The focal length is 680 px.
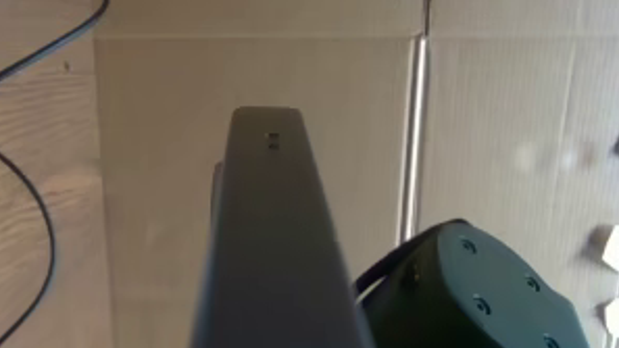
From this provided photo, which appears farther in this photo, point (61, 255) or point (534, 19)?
point (534, 19)

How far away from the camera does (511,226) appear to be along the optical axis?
39.04 inches

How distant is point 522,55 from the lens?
94.6 centimetres

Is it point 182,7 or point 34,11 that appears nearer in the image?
point 34,11

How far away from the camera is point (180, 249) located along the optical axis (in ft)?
3.235

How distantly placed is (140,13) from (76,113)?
171 millimetres

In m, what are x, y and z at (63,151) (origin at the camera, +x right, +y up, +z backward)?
(-0.301, 0.028, -0.804)

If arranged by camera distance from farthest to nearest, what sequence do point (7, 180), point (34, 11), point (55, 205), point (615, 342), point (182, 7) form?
point (615, 342), point (182, 7), point (55, 205), point (34, 11), point (7, 180)

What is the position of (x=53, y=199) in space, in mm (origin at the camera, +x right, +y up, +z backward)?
(-302, -29, -768)

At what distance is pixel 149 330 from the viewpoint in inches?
39.77

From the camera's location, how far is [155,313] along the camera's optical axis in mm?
1005

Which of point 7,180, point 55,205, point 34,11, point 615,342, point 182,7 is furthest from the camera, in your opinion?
point 615,342

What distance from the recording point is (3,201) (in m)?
0.631

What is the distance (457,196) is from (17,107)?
0.598 meters

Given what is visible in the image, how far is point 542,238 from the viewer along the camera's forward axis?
0.996 metres

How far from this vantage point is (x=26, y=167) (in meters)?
0.687

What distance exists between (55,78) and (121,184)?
0.750 ft

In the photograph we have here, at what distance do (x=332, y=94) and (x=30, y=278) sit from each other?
470 millimetres

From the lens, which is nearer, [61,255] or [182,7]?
[61,255]

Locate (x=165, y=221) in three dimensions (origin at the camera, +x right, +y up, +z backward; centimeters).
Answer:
(-21.3, -7.1, -97.8)

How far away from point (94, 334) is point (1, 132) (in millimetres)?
391

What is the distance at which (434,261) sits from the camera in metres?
0.201

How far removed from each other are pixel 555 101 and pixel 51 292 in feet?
2.281
